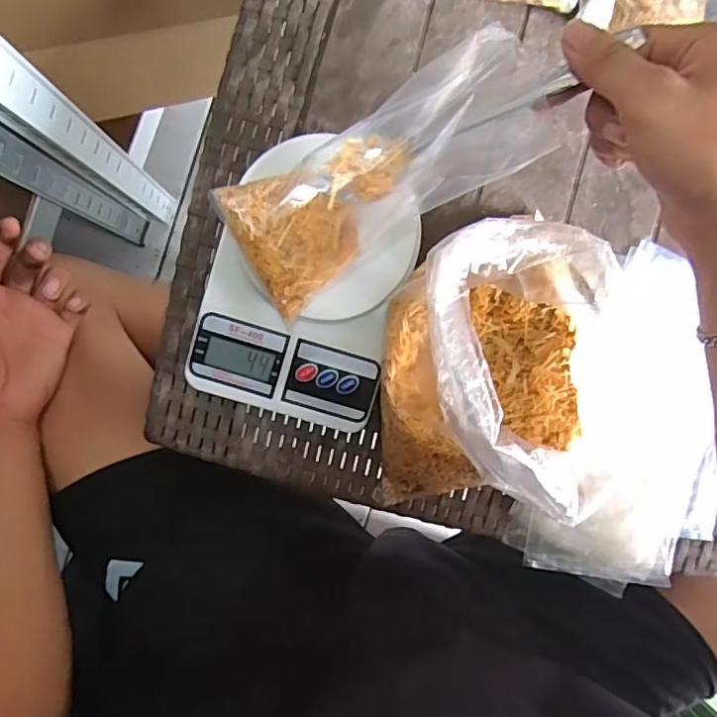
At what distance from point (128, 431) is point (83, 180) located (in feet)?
0.96

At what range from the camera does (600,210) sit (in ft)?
1.33

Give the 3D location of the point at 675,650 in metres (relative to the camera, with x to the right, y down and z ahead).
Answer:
(0.244, 0.224, 0.437)

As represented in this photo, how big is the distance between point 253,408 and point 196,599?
0.485 ft

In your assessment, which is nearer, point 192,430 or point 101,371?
point 192,430

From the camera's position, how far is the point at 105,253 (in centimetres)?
84.8

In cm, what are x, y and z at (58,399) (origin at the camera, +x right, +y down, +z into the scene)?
(-23.1, 3.2, 43.8)

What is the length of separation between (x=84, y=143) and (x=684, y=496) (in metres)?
0.58

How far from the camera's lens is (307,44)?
0.39 m

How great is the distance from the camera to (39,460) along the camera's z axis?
0.41 m

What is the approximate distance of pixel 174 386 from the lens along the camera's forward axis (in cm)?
39.7

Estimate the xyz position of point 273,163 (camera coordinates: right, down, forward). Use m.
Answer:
(-0.055, -0.126, 0.370)

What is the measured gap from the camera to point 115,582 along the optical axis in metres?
0.42

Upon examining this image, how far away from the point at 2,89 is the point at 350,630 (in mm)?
439

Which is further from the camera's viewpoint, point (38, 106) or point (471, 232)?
point (38, 106)

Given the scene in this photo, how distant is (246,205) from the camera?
1.114 ft

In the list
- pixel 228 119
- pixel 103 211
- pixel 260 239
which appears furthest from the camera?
pixel 103 211

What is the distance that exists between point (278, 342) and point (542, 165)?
0.738 feet

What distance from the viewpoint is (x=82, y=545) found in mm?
427

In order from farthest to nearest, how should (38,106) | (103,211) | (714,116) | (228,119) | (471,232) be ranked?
1. (103,211)
2. (38,106)
3. (228,119)
4. (471,232)
5. (714,116)

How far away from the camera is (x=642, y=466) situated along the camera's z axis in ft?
1.36

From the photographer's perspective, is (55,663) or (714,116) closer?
(714,116)

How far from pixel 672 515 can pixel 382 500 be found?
211 millimetres
